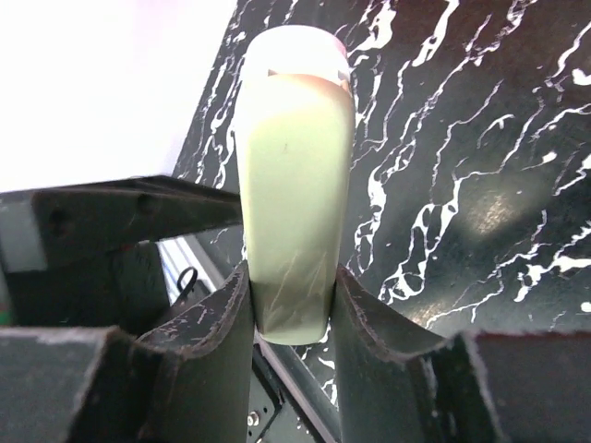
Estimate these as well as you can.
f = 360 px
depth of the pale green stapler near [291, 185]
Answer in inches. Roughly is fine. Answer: Approximately 4 inches.
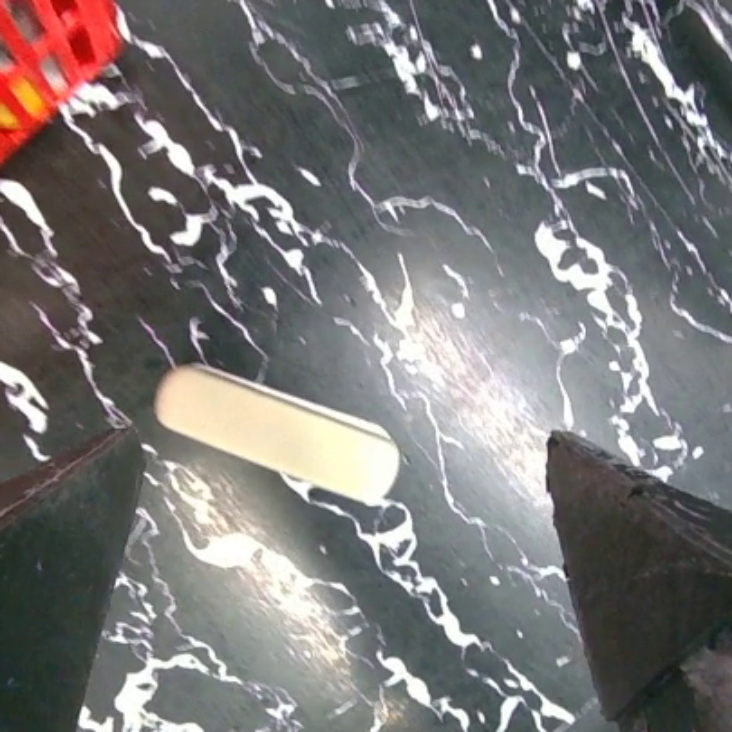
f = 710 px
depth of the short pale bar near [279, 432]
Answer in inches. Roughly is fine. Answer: Approximately 11 inches.
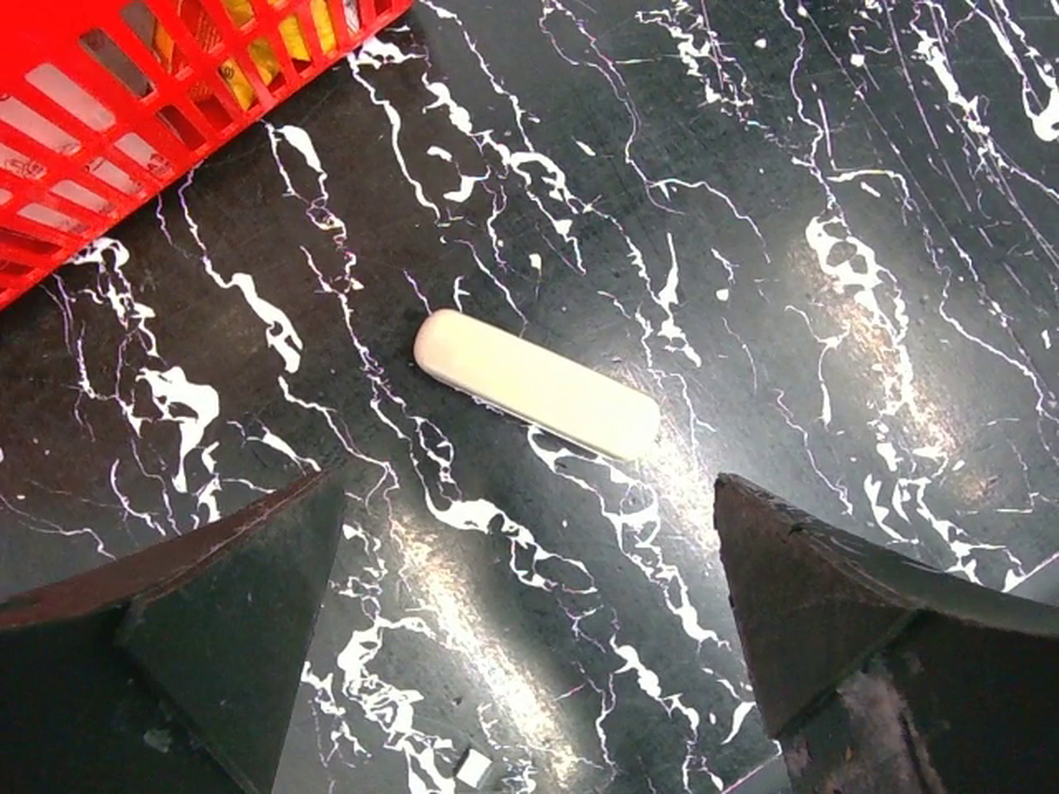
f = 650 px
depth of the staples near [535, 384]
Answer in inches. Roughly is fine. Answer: Approximately 10 inches.
